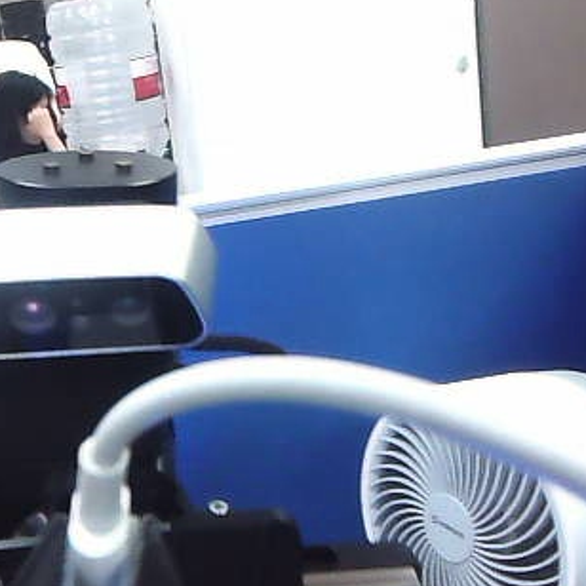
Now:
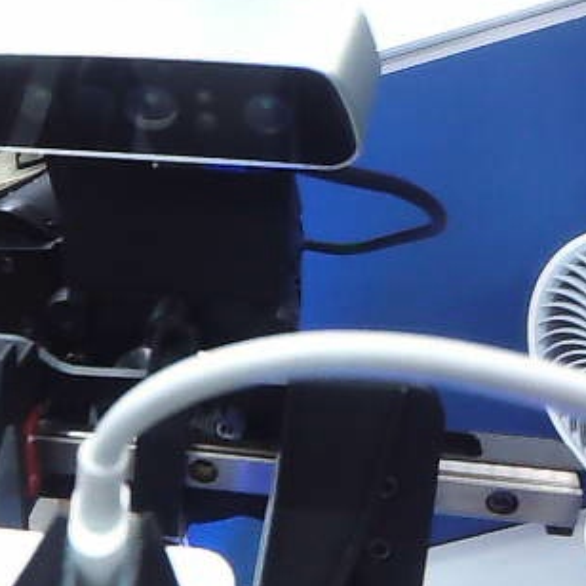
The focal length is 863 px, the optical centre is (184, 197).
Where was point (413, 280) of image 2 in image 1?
[263, 417]
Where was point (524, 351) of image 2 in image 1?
[357, 494]
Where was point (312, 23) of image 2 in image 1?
moved
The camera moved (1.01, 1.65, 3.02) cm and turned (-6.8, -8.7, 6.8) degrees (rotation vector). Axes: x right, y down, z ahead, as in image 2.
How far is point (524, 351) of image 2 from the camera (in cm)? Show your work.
Same point in image 1: (357, 494)
Lens distortion: small
Without the rotation = (357, 494) rotated by (6.8, 8.7, -6.8) degrees = (520, 364)
Shift in y = 364 - 351 = 13 px
Pixels from centre = 364 - 197 = 167 px
Depth = (focal length · move down - pixels from centre · move ahead) / shift = (863 · 1.65 - 167 · 3.02) / 13 = (1423.95 - 504.34) / 13 = 919.61 / 13 = 70.7 cm
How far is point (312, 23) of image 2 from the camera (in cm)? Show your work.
Same point in image 1: it moved, so can't triangulate
Depth ≈ 14.8 cm
